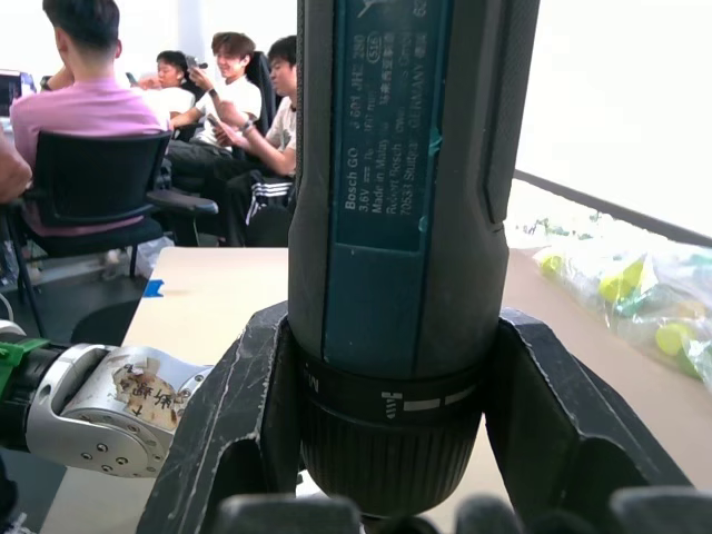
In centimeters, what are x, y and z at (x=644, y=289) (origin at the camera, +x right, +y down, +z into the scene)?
(31.7, 3.2, 47.7)

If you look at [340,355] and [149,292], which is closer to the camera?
[340,355]

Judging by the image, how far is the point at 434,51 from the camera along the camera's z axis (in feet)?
0.184

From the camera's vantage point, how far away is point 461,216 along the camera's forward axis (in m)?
0.062

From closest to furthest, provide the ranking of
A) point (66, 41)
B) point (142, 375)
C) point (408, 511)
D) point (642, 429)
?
point (642, 429) → point (408, 511) → point (142, 375) → point (66, 41)

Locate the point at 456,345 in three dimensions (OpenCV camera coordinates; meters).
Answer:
(0.016, 0.013, 0.069)

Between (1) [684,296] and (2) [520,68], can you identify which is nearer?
(2) [520,68]

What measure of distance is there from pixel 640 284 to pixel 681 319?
6.6 cm

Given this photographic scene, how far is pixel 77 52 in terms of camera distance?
1.137 m

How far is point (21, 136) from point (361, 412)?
1.419 meters

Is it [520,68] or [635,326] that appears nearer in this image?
[520,68]

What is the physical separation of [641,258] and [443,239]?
576mm

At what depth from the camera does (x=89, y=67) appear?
3.809 feet

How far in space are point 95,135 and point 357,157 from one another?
1376mm

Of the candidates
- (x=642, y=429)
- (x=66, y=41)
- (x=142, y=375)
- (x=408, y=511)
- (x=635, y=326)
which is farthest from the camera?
(x=66, y=41)

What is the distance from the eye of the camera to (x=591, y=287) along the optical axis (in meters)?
0.503

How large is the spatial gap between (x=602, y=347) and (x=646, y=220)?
16.50 inches

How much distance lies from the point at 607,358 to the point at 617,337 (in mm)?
47

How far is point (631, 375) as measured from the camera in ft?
1.320

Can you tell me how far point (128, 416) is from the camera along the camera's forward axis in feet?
0.696

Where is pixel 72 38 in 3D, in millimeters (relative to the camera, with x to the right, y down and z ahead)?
(-728, -569, 1108)

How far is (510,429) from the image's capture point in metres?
0.073

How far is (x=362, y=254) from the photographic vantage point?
0.064 m
